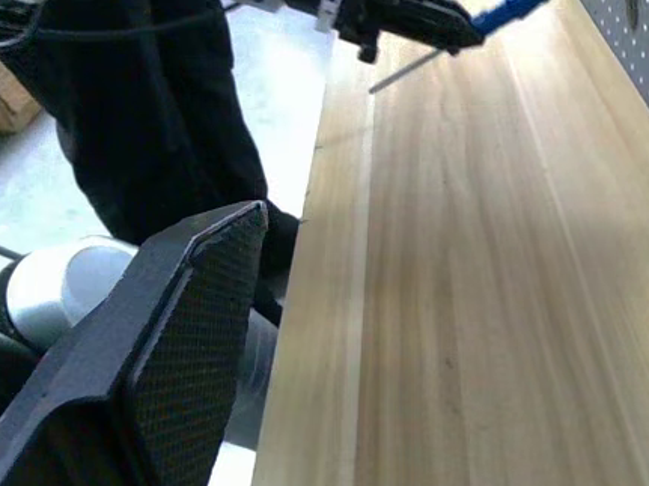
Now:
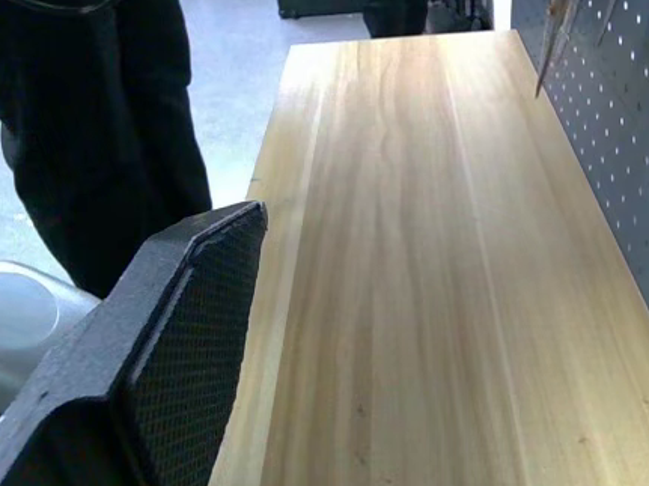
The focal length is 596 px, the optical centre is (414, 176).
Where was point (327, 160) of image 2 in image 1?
[387, 123]
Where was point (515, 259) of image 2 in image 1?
[591, 207]
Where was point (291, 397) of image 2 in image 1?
[377, 354]
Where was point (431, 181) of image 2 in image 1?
[495, 136]
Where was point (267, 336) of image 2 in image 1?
[347, 296]
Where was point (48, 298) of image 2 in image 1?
hidden
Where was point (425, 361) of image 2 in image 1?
[508, 312]
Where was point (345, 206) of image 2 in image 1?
[410, 167]
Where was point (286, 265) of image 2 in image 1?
[358, 228]
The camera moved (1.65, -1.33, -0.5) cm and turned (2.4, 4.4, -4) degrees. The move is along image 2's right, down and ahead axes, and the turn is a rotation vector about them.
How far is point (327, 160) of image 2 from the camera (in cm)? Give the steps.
In image 1: (387, 123)
Lens distortion: small
Corrected for the turn = (387, 123) rotated by (-2.4, -4.4, 4) degrees = (344, 144)
Parallax in x = 344 - 327 = 17 px
Pixels from centre = 344 - 414 = -70 px
Depth = (focal length * move right - pixels from centre * move ahead) / parallax = (596 * 1.65 - (-70) * (-0.5)) / 17 = (983.4 - 35) / 17 = 948.4 / 17 = 55.8 cm
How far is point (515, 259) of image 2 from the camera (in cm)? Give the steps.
In image 1: (591, 207)
Lens distortion: small
Corrected for the turn = (591, 207) rotated by (-2.4, -4.4, 4) degrees = (539, 242)
Parallax in x = 539 - 515 = 24 px
Pixels from centre = 539 - 414 = 125 px
Depth = (focal length * move right - pixels from centre * move ahead) / parallax = (596 * 1.65 - 125 * (-0.5)) / 24 = (983.4 - (-62.5)) / 24 = 1045.9 / 24 = 43.6 cm
